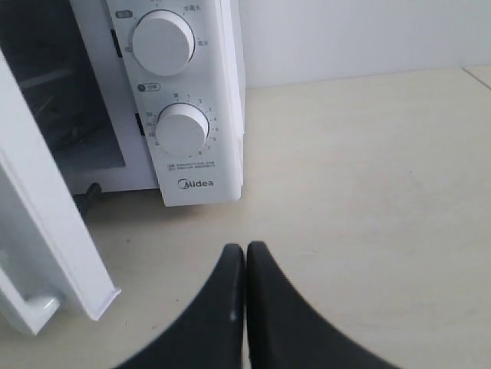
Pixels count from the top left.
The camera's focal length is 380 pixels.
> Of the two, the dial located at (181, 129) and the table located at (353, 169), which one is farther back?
the table
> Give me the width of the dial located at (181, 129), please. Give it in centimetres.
4 cm
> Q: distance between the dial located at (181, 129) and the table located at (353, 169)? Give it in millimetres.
219 mm
